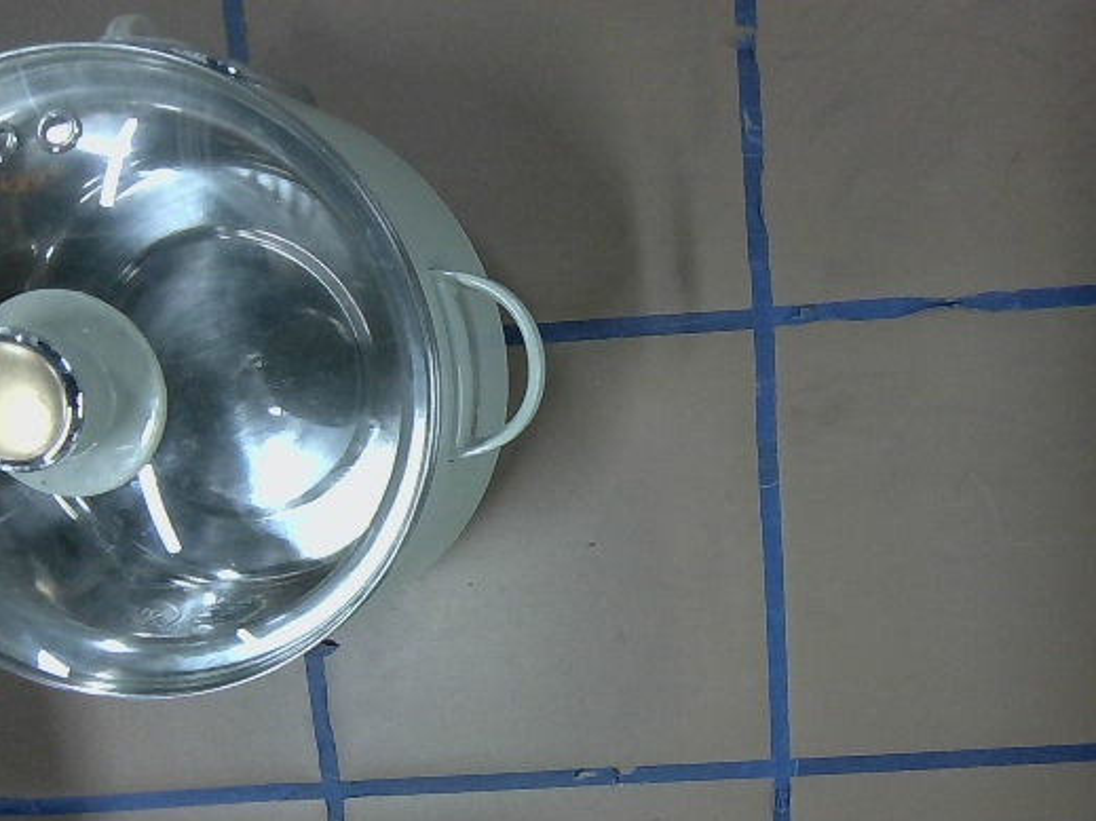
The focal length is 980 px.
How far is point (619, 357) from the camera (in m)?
0.489
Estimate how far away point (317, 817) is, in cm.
53.5
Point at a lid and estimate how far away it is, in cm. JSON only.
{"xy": [197, 243], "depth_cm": 41.7}
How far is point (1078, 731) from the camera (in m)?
0.520
